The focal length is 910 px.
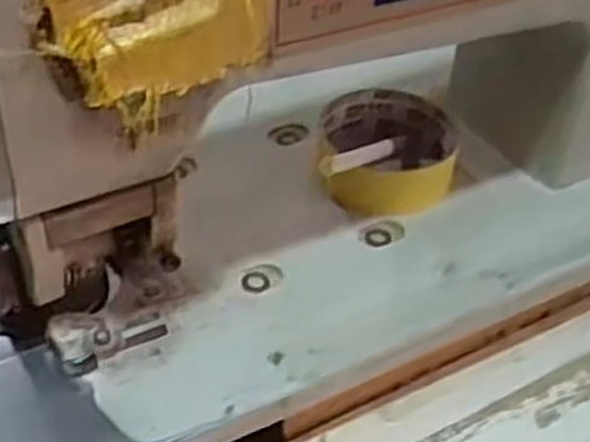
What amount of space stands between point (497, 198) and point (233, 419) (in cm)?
21.2

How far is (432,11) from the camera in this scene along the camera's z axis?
0.399m

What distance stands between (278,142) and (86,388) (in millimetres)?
209

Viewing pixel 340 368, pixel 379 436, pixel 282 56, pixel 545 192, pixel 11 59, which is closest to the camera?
pixel 11 59

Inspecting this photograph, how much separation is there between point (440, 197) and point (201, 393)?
18.9 cm

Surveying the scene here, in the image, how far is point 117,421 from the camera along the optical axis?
0.395m

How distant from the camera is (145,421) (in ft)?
1.296

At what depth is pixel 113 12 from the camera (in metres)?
0.317

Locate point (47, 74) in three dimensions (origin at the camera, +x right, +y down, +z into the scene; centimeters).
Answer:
(-8.8, -5.2, 32.5)

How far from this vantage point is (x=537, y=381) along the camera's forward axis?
0.488 metres

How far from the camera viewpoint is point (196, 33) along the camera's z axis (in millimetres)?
330

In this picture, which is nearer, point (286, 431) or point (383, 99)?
point (286, 431)

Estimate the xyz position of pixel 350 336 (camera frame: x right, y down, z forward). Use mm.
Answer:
(26, 55, 432)

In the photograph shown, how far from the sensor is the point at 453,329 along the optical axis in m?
0.451

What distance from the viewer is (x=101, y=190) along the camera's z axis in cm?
37.6

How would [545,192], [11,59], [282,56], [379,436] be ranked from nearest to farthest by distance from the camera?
[11,59] → [282,56] → [379,436] → [545,192]

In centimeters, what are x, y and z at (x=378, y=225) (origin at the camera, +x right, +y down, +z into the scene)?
(4.6, 0.3, 50.4)

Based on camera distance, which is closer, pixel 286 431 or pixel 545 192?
pixel 286 431

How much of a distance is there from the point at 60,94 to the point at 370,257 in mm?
201

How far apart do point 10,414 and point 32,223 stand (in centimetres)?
9.1

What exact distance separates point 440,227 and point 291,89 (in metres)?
0.160

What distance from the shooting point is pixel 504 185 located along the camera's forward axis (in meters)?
0.530

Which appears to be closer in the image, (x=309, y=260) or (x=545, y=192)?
(x=309, y=260)
